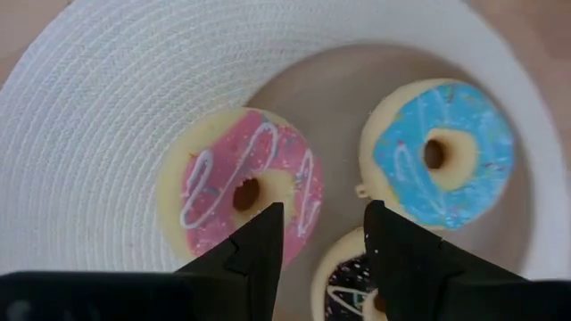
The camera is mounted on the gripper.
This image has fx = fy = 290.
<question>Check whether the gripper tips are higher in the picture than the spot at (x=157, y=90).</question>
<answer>no</answer>
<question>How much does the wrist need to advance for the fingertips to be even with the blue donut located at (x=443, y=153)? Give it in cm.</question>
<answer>6.1</answer>
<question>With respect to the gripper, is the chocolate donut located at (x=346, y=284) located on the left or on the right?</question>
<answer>right</answer>
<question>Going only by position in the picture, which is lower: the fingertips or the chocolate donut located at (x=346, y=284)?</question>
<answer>the chocolate donut located at (x=346, y=284)</answer>
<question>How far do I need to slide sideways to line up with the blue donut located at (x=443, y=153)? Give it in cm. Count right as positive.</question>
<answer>7.9</answer>
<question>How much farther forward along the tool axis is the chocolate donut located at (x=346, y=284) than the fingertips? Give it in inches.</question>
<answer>1.0</answer>
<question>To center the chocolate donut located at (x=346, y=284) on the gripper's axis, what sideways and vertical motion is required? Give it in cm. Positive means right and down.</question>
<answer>[2.1, 5.8]</answer>
